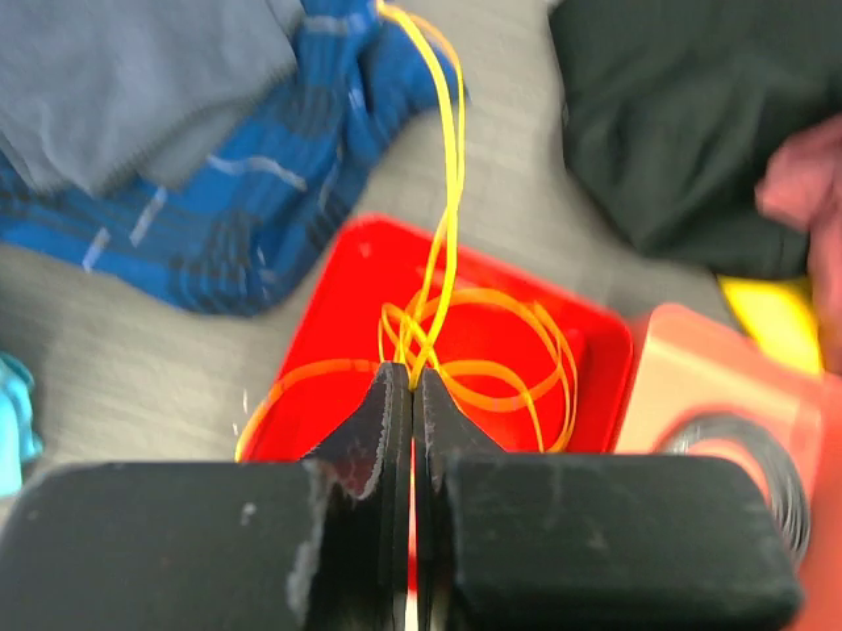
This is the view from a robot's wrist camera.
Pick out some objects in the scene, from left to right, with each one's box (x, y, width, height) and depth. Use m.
- blue plaid cloth: [0, 0, 437, 316], 0.285 m
- gray cloth: [0, 0, 303, 195], 0.278 m
- turquoise cloth: [0, 354, 43, 143], 0.279 m
- red plastic bin: [243, 216, 390, 245], 0.344 m
- yellow object: [379, 288, 199, 164], 0.352 m
- black cloth: [550, 0, 292, 279], 0.309 m
- orange plastic box: [616, 305, 226, 326], 0.364 m
- gray cable coil: [659, 413, 151, 154], 0.350 m
- yellow object: [718, 276, 106, 99], 0.362 m

